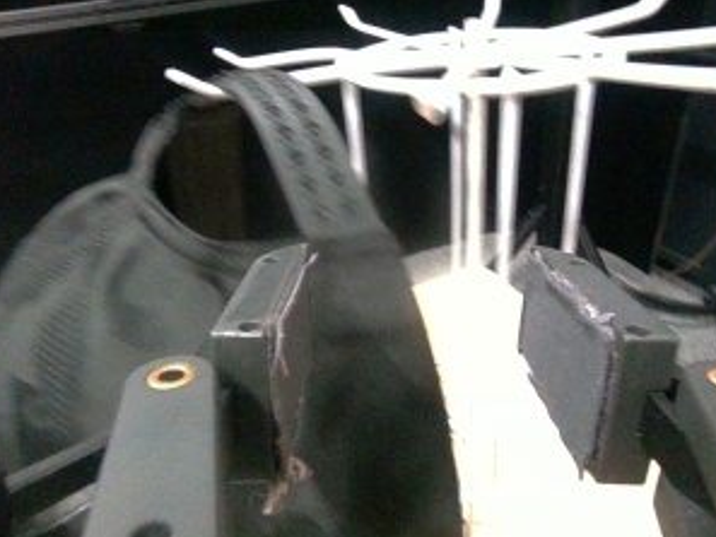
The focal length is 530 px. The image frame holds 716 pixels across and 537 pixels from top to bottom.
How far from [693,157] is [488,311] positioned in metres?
1.147

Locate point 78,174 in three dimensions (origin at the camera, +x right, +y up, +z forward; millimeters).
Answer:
(-647, 218, 1216)

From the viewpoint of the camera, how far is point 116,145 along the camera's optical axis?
1.214 m

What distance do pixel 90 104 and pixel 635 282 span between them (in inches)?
63.74

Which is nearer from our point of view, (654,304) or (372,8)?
(372,8)

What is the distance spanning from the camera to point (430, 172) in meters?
1.571

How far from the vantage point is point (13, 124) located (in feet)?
3.672

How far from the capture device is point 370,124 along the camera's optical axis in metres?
1.419

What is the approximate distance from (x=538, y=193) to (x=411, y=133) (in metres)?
0.490

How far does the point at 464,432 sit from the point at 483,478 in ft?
0.183

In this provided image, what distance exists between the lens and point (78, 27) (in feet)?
3.319

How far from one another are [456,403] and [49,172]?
1084 millimetres

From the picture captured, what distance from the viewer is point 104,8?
1.008 m

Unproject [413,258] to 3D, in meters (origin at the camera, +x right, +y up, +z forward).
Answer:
(0.182, 0.031, 1.707)

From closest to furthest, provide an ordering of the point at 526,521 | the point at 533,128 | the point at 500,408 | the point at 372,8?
the point at 526,521, the point at 500,408, the point at 372,8, the point at 533,128

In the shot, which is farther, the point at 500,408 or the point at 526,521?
the point at 500,408

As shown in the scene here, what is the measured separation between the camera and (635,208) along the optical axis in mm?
1563

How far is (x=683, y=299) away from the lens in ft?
5.205

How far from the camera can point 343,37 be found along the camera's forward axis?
1.279m

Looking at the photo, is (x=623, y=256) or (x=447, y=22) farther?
(x=623, y=256)

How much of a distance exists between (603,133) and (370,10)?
774 mm

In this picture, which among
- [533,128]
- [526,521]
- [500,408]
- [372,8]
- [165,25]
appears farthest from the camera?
[533,128]

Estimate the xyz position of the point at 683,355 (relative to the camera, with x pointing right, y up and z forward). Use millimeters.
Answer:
(892, -238, 1415)
